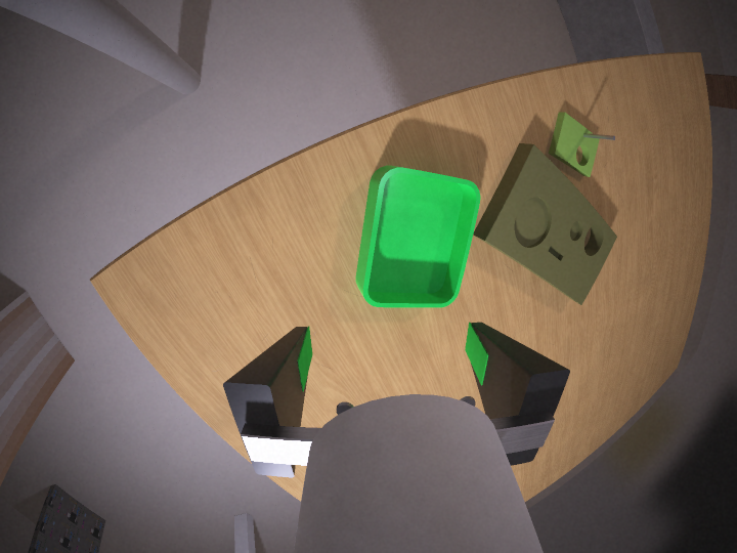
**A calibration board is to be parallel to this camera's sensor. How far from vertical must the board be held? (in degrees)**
63

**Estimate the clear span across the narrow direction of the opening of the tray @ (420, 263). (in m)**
0.082

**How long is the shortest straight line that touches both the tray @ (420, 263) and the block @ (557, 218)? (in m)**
0.018

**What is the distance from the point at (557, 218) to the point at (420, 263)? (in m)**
0.156

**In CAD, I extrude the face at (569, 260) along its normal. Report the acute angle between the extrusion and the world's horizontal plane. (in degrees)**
90

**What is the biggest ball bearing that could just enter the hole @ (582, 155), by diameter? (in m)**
0.025

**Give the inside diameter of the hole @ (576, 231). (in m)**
0.023

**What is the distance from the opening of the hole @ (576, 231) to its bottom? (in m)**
0.006

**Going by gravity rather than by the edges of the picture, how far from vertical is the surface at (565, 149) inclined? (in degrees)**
90

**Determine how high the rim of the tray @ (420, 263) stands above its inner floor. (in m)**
0.022

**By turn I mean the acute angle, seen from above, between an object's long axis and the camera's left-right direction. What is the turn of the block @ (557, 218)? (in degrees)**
28

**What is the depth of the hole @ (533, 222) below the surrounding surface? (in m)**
0.005

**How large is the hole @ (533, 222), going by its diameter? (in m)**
0.052

